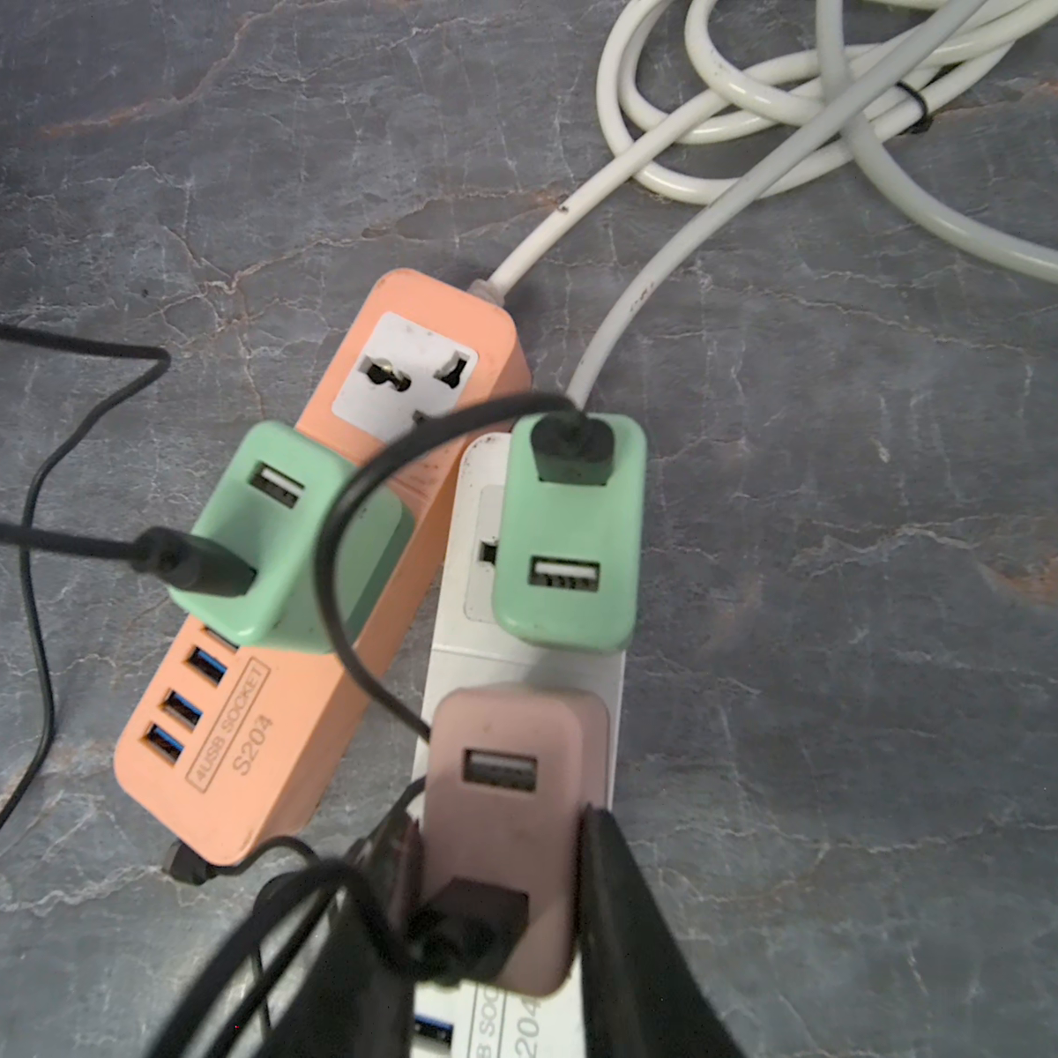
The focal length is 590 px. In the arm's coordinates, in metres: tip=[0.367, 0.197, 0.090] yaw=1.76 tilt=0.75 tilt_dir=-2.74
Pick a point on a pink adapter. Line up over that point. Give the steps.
Pink adapter: at (509, 750)
Where the gripper would land: (493, 852)
Gap right in the picture ≈ 0.003 m
Gap up in the picture ≈ 0.015 m
Picture right, in the arm's axes = (cos(yaw), sin(yaw)) = (cos(1.76), sin(1.76)) = (-0.188, 0.982)
Picture up, in the arm's axes = (-sin(yaw), cos(yaw)) = (-0.982, -0.188)
Move = gap right × picture right + gap up × picture up = 0.003 × (-0.188, 0.982) + 0.015 × (-0.982, -0.188) = (-0.015, 0.000) m
Target = tip + move = (0.367, 0.197) + (-0.015, 0.000) = (0.352, 0.197) m
Distance to move = √((-0.015)² + 0.000²) = 0.015 m
Already lined up (within 0.02 m)? 0.015 < 0.02, so yes
